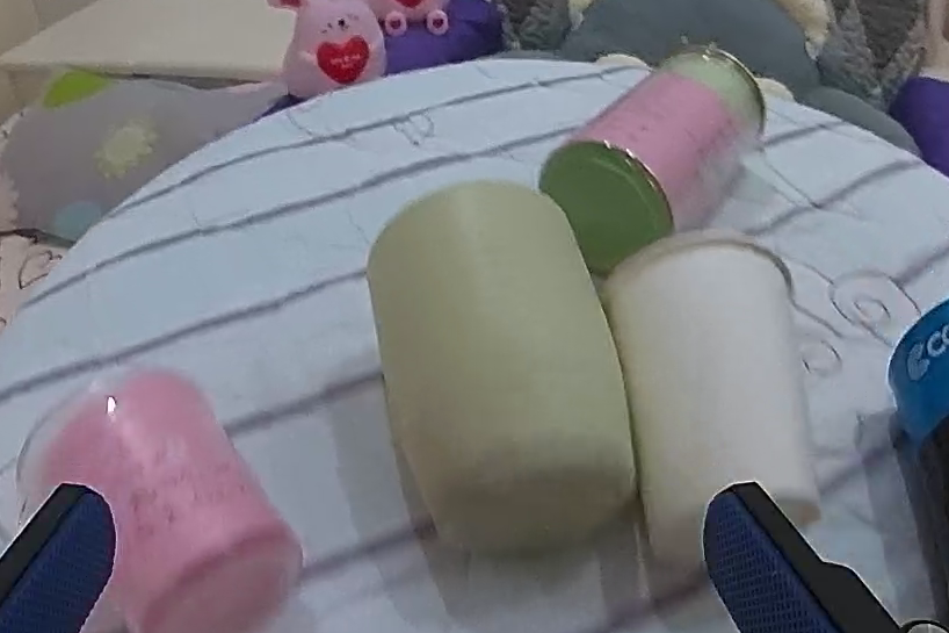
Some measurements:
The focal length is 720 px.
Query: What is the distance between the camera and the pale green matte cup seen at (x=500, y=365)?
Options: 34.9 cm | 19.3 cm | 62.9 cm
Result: 19.3 cm
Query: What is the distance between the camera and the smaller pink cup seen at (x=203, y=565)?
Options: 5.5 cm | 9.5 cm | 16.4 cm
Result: 16.4 cm
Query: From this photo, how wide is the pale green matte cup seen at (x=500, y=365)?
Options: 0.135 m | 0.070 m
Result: 0.070 m
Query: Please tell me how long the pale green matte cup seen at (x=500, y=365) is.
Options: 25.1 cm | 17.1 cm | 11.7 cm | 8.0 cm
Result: 11.7 cm
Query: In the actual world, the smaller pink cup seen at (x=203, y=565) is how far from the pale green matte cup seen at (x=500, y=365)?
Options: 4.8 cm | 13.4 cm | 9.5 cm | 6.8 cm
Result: 9.5 cm
